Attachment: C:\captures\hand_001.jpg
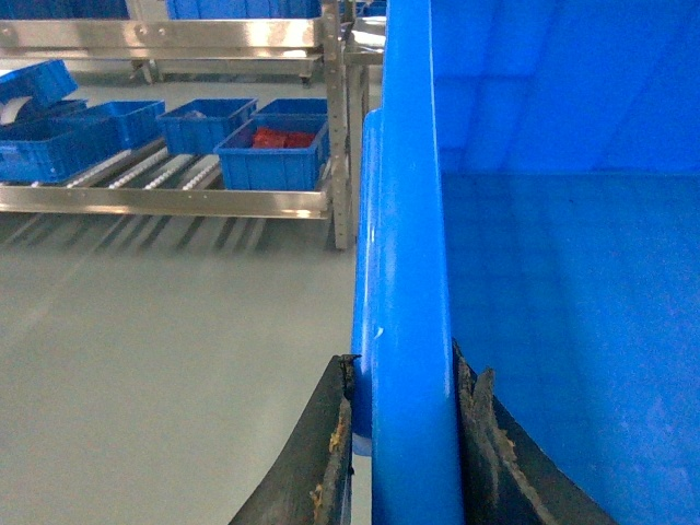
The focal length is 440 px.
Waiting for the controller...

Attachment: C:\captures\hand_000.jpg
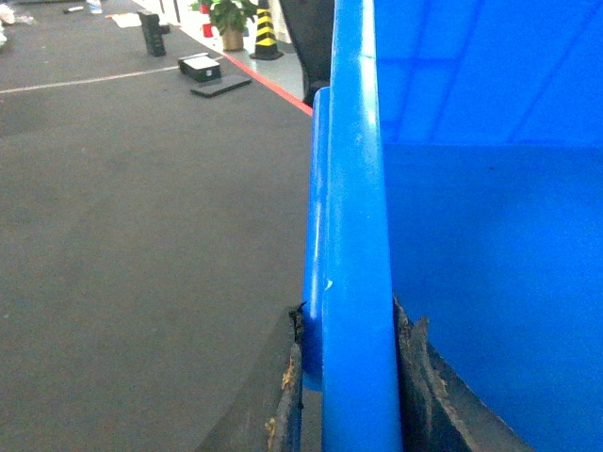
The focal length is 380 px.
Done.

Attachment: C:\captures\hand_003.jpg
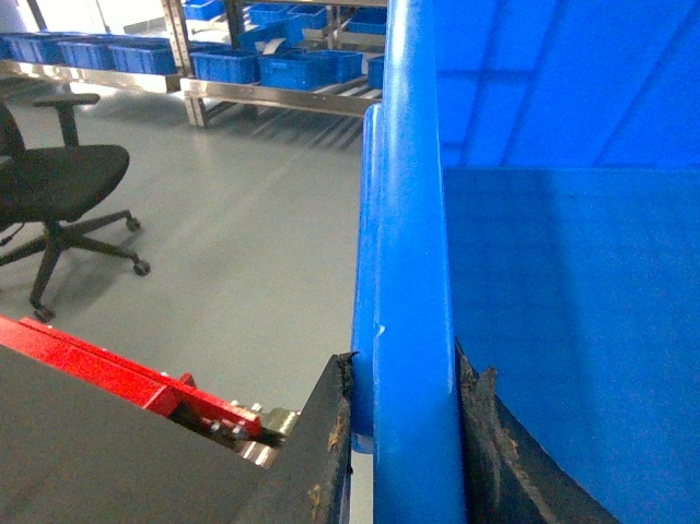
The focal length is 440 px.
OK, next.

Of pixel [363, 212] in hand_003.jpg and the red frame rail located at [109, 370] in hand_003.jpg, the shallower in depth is pixel [363, 212] in hand_003.jpg.
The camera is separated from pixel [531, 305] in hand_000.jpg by 24.7 centimetres.
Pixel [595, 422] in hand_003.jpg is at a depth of 22.5 centimetres.
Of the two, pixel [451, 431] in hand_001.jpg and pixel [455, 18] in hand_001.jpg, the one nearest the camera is pixel [451, 431] in hand_001.jpg.
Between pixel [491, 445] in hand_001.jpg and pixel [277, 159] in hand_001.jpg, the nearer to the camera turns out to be pixel [491, 445] in hand_001.jpg.
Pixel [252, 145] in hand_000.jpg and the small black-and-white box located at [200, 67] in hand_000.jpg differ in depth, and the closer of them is pixel [252, 145] in hand_000.jpg.
